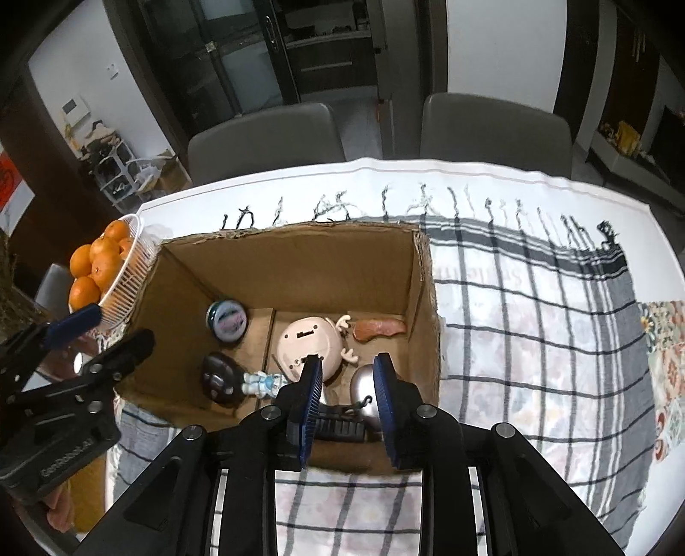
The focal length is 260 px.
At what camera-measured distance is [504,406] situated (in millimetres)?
227

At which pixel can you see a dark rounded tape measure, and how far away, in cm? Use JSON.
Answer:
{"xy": [217, 376], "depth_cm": 24.3}

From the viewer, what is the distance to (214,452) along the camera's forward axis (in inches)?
2.53

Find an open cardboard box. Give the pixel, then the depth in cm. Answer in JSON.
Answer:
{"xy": [291, 260], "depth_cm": 21.6}

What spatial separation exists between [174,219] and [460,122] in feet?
2.072

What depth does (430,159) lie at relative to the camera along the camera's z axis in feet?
1.493

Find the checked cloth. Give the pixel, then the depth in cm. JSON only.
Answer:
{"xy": [534, 320], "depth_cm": 26.5}

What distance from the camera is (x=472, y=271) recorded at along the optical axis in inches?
12.25

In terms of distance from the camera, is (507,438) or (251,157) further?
(251,157)

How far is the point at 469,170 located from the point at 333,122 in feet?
0.877

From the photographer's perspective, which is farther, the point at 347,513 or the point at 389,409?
the point at 347,513

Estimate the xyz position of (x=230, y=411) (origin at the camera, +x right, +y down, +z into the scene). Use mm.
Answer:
(-132, 133, 260)

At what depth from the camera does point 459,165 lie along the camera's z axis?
1.367 feet

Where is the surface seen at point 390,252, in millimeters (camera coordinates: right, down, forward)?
(33, -31, 194)

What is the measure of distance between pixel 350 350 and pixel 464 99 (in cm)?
51.3

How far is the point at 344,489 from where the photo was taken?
0.704 ft

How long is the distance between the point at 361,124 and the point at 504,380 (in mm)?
2297

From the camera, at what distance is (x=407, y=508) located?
0.195 metres

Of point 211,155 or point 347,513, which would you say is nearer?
point 347,513

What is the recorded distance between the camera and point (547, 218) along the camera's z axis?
1.097 ft

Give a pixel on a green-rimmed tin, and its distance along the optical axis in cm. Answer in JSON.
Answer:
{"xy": [226, 320], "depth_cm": 27.6}
